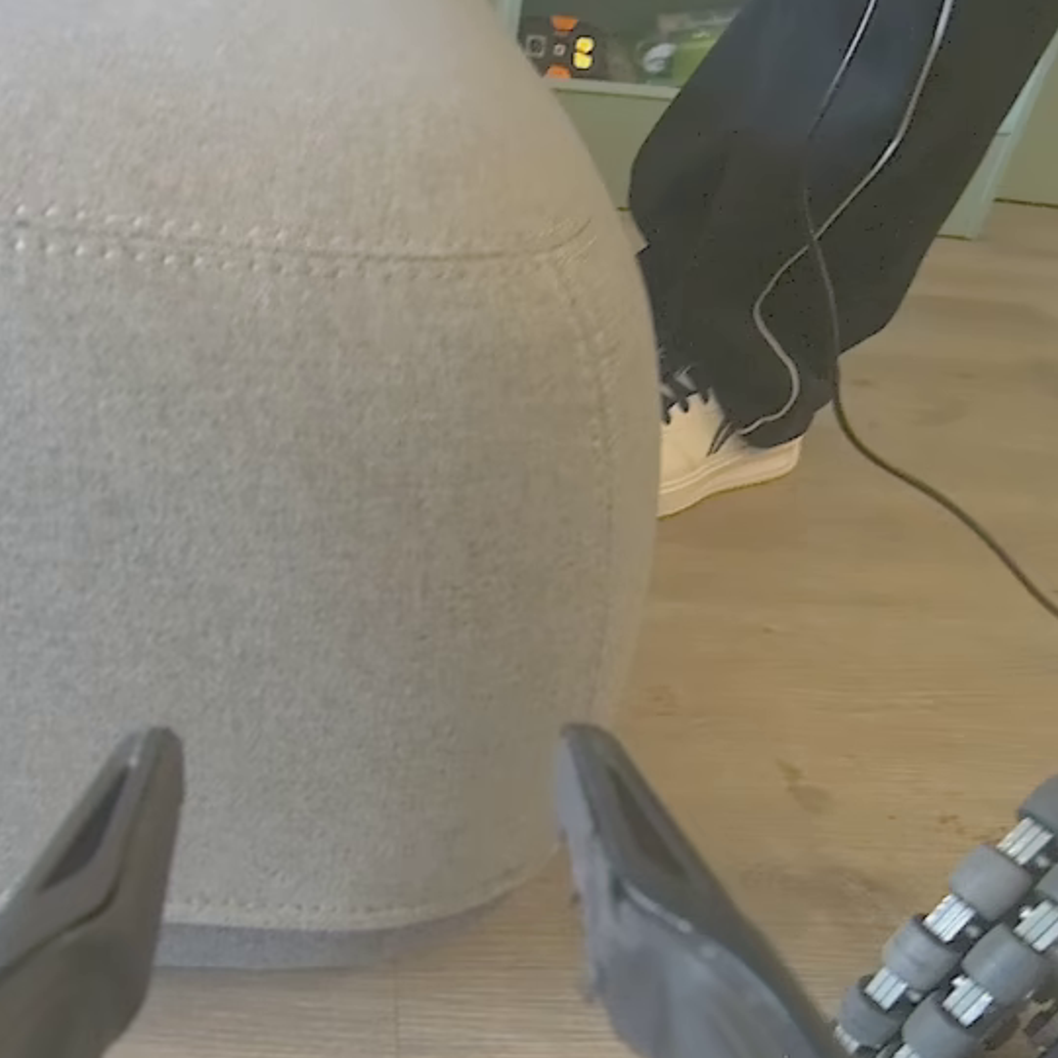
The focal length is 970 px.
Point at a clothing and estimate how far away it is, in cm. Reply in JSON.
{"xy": [796, 114], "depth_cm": 64.6}
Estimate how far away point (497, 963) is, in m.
0.468
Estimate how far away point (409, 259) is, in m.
0.231
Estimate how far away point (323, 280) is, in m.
0.225
